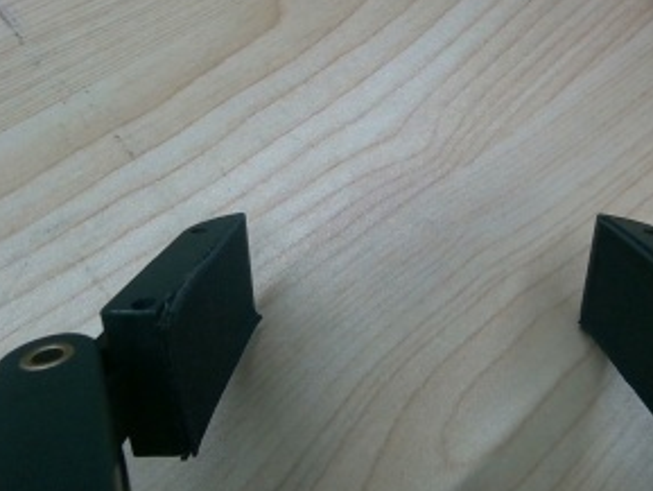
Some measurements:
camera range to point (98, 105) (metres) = 0.137
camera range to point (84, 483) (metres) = 0.049
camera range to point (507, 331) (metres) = 0.099
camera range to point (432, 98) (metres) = 0.128
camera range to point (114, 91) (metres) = 0.138
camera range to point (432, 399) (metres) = 0.095
